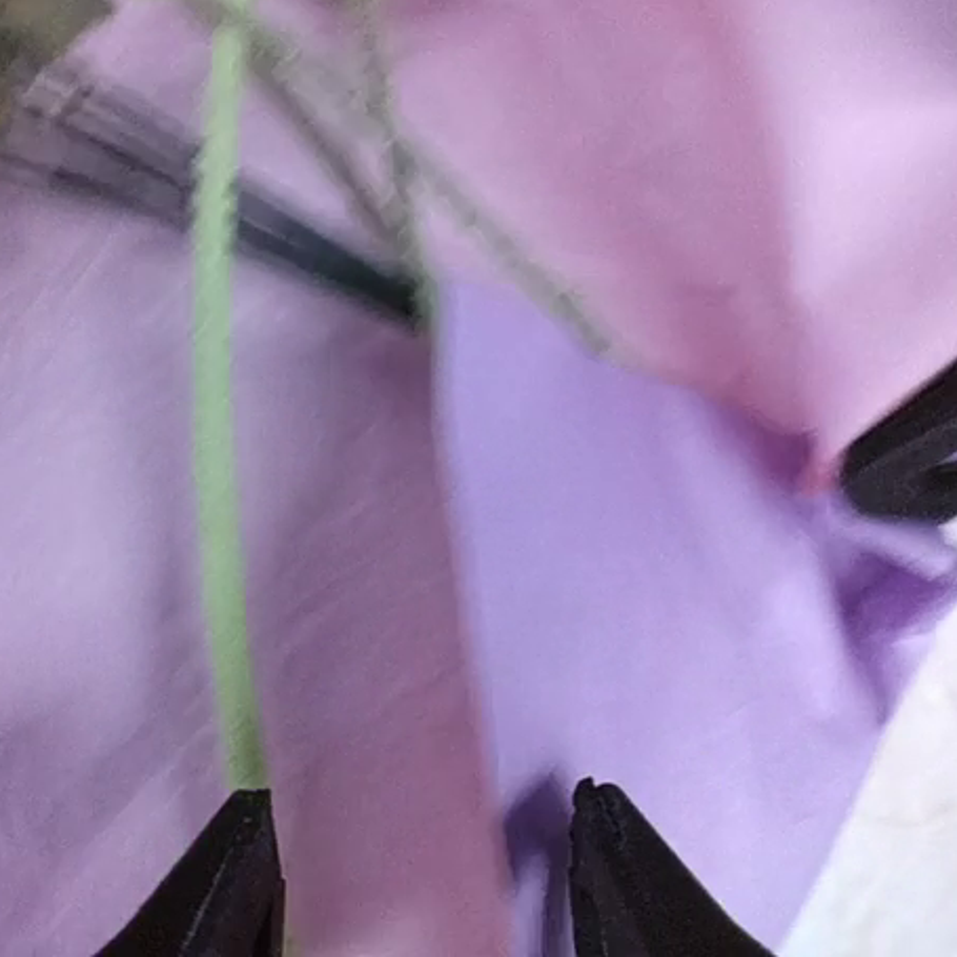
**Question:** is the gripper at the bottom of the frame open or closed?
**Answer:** Open

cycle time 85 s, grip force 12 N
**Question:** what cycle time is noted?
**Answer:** 85 s

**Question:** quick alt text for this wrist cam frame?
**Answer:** Black gripper jaws over pink and purple material with a green strand

**Question:** The thin green stem located at [221, 474] is how far from the camera? No need to be exact. Answer in a sentence.
**Answer:** In this image, the depth of the thin green stem located at [221, 474] is roughly 6 inches.

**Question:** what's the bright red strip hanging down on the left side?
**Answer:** It's light green, not red

